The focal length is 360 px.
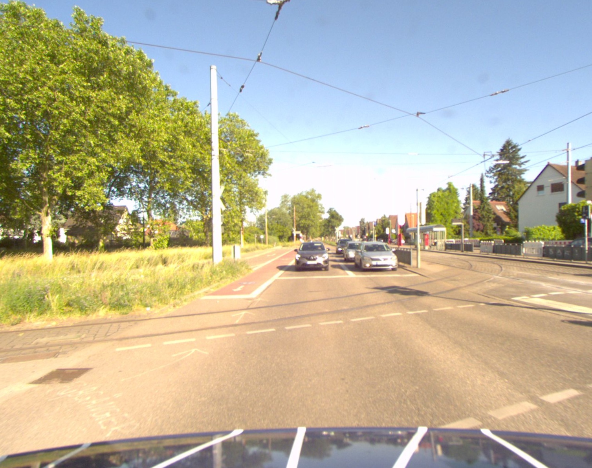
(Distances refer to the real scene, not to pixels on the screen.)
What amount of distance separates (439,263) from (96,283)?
18835 millimetres

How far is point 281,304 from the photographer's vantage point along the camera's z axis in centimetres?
976

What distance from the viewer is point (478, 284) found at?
41.1 ft

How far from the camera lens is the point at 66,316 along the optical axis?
7.89 metres

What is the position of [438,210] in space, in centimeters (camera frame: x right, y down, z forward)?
(2916, -478, 7310)

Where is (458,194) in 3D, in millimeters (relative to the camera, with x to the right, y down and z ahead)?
(34109, -8170, 74869)

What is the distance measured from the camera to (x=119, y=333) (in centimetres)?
703

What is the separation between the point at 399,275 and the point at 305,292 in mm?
6046

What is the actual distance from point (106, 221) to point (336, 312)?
3878 cm

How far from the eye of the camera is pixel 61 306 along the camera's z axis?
815 cm

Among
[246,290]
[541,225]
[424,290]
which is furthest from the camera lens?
[541,225]

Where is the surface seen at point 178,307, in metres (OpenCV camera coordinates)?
(-3.01, 1.90, 9.17)

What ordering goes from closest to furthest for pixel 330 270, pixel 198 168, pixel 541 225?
pixel 330 270, pixel 198 168, pixel 541 225

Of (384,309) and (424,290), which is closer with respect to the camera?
(384,309)

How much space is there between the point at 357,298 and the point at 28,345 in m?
7.50

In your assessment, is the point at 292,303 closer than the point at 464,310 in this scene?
No

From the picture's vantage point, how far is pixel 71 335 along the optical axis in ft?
22.8

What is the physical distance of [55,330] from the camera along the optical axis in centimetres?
736

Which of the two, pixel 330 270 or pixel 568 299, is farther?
pixel 330 270

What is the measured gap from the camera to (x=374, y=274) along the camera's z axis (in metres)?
16.3

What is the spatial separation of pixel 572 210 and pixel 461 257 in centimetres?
1442

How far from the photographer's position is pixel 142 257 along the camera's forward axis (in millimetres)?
24382

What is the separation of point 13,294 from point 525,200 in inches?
2383
